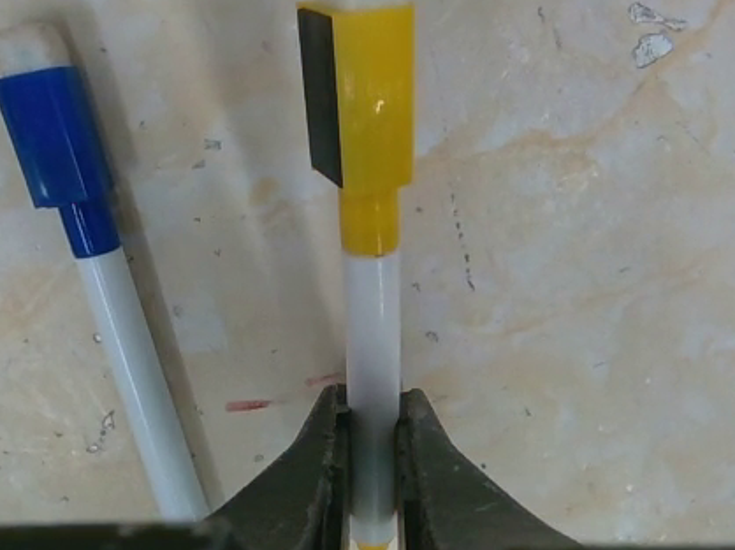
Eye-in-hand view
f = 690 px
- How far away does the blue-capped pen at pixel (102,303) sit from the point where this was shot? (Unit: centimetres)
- Looks like 13.2 centimetres.
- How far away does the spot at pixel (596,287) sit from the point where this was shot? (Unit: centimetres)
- Looks like 15.2 centimetres.
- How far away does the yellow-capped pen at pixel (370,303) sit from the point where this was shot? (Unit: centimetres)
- Looks like 10.6 centimetres.
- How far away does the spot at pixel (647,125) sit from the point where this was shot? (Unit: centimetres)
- Looks like 14.4 centimetres.
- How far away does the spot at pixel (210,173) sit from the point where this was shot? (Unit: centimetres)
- Looks like 13.7 centimetres.
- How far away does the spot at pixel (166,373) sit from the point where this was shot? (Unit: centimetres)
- Looks like 14.6 centimetres.
